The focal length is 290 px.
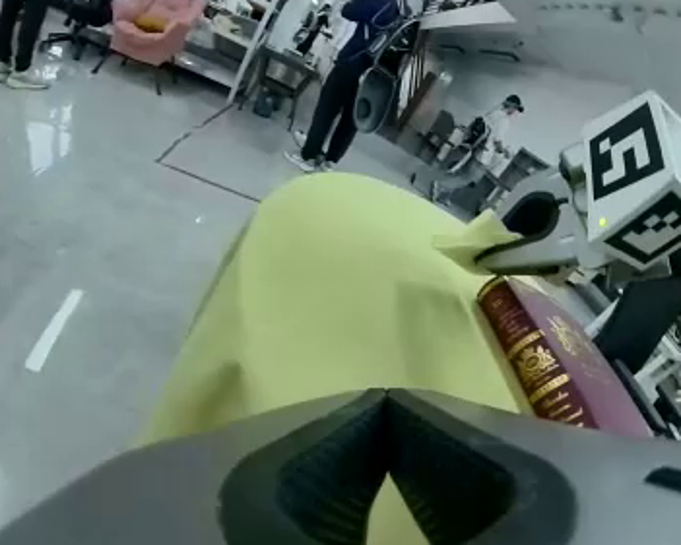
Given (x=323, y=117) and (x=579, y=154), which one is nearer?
(x=579, y=154)

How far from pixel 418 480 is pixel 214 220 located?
1432 millimetres

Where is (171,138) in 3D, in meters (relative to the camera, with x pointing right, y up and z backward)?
(-1.073, 0.809, -1.616)

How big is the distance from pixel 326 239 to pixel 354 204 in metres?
0.098

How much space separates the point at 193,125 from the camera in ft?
6.136

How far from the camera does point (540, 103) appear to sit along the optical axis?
324.3cm

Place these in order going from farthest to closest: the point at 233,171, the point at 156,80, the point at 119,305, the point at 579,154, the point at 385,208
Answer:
1. the point at 156,80
2. the point at 233,171
3. the point at 119,305
4. the point at 385,208
5. the point at 579,154

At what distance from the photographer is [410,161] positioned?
11.849 ft

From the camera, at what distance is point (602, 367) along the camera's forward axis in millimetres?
244

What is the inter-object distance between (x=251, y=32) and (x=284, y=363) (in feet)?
11.037

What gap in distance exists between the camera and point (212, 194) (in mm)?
1457

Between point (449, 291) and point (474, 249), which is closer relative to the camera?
point (474, 249)

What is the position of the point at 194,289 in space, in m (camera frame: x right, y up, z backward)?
(-0.536, -0.069, -1.043)

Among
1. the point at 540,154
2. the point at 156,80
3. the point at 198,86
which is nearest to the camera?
the point at 156,80

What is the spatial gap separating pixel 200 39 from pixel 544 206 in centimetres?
393.1

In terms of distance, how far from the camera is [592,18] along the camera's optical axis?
158.2 cm

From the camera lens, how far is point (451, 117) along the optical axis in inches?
153.47

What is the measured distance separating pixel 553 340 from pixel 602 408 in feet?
0.245

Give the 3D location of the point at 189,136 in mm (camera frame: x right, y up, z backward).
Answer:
(-1023, 875, -1739)

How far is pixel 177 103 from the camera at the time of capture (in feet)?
6.518

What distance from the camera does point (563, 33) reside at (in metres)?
2.206

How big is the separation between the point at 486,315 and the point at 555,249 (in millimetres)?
124
